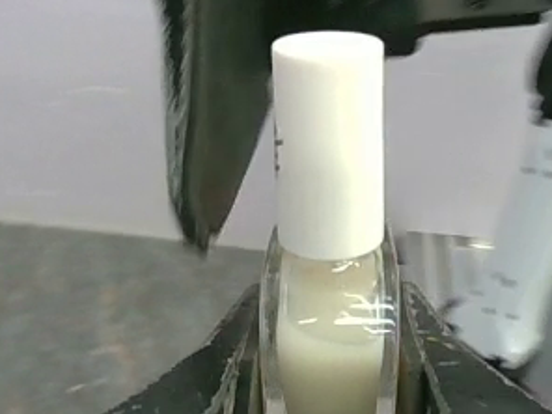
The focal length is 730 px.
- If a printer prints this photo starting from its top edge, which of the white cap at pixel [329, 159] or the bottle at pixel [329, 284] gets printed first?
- the white cap
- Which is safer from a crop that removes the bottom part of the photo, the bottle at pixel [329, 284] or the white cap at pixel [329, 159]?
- the white cap
